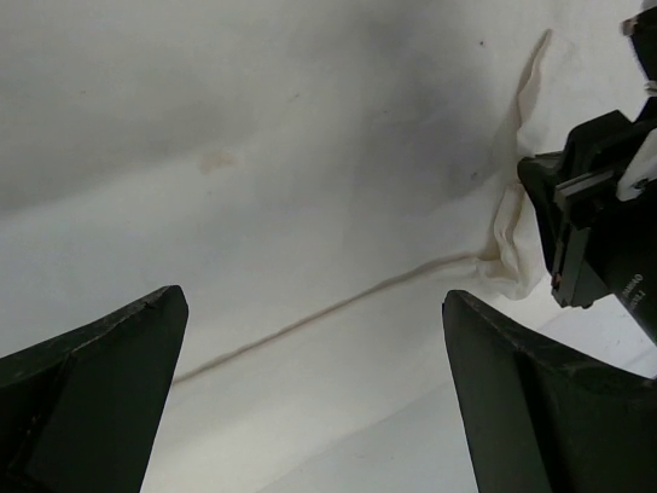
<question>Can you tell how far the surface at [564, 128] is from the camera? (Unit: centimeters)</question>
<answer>31.7 centimetres.</answer>
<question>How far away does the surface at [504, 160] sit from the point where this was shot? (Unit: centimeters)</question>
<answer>Depth: 30.0 centimetres.</answer>
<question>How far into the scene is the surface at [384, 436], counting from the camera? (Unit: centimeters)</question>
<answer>The depth is 35.5 centimetres.</answer>
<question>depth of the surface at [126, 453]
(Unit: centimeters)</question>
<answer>Looks like 11.0 centimetres.</answer>
